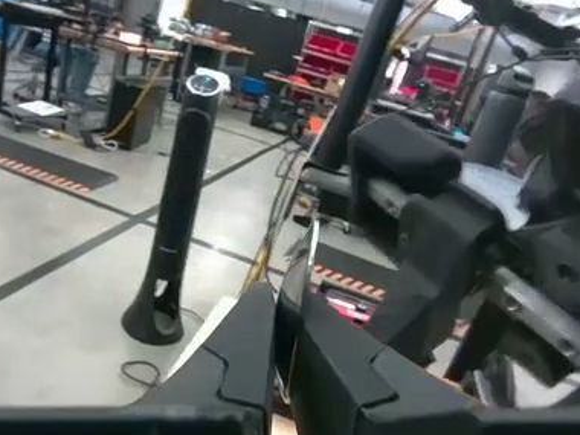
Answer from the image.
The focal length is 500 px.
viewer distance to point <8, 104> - 3.85 m
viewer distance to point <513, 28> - 0.88 m
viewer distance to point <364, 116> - 0.86 m
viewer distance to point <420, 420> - 0.05 m
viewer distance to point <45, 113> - 3.85 m
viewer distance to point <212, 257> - 2.70 m
